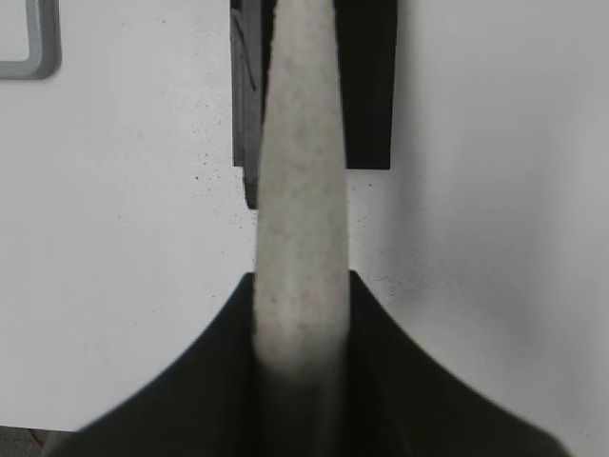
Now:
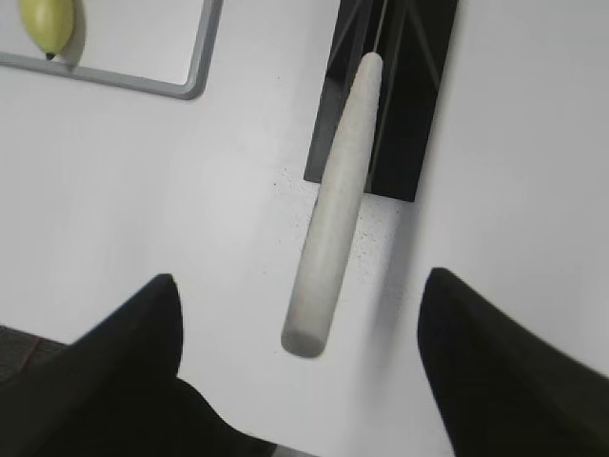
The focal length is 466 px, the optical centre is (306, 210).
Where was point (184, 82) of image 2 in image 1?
[26, 56]
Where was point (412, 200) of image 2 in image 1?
[387, 166]
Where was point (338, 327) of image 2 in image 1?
hidden
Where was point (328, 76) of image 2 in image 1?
[236, 7]
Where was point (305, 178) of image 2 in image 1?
[236, 164]
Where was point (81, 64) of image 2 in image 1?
out of view
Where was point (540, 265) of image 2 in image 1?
[564, 219]
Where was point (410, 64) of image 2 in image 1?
out of view
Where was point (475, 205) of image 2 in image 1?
[471, 157]
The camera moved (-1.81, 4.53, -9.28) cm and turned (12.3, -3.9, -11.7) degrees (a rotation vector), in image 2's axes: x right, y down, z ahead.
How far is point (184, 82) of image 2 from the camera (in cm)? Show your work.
Match in image 1: (26, 56)
Lens distortion: small
Without the rotation = (26, 56) rotated by (-12.3, 3.9, 11.7) degrees = (105, 119)
Parallax in x = 105 - 184 = -79 px
Pixels from centre = 105 - 306 = -201 px
Depth = (focal length * move right - pixels from centre * move ahead) / parallax = (466 * (-1.81) - (-201) * (-9.28)) / (-79) = (-843.46 - 1865.28) / (-79) = -2708.74 / (-79) = 34.3 cm
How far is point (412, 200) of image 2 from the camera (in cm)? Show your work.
Match in image 1: (387, 166)
Lens distortion: small
Without the rotation = (387, 166) rotated by (-12.3, 3.9, 11.7) degrees = (418, 287)
Parallax in y = 287 - 200 = 87 px
Pixels from centre = 287 - 210 = 77 px
Depth = (focal length * move down - pixels from centre * move ahead) / parallax = (466 * 4.53 - 77 * (-9.28)) / 87 = (2110.98 - (-714.56)) / 87 = 2825.54 / 87 = 32.5 cm
